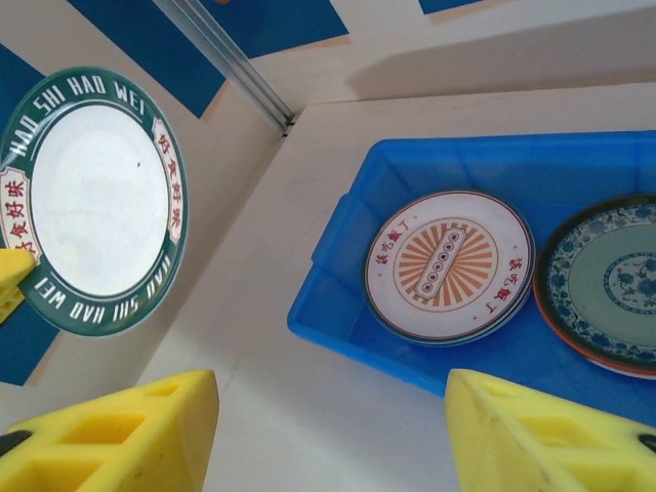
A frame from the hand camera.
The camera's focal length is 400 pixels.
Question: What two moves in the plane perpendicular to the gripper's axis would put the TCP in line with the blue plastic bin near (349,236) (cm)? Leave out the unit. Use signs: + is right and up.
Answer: [2, -12]

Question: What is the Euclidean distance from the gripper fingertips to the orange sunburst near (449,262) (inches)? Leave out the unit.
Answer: 14

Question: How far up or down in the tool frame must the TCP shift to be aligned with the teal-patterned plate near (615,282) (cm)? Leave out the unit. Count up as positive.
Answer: -10

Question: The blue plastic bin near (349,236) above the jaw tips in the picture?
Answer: yes

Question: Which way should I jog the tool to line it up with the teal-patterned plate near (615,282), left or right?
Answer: right

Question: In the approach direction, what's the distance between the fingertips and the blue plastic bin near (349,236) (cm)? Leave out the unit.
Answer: 34

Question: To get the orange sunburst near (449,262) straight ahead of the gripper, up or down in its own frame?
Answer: down

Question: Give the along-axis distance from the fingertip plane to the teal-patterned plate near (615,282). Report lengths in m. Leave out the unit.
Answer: 0.21

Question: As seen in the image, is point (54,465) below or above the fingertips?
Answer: below

